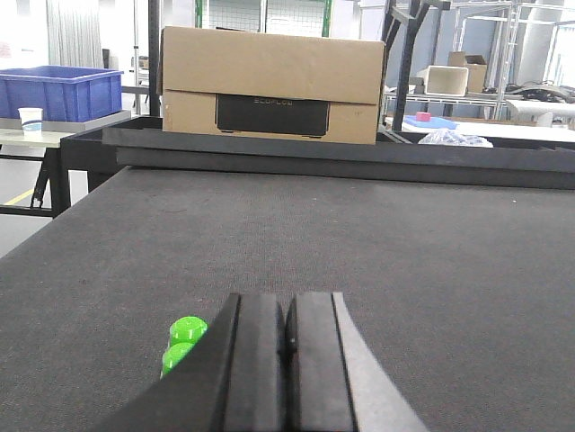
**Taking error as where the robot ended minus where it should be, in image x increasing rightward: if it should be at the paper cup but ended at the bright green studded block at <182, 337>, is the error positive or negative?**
positive

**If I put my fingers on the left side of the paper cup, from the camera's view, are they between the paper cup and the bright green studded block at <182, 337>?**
no

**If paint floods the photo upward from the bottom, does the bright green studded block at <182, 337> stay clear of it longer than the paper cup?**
no

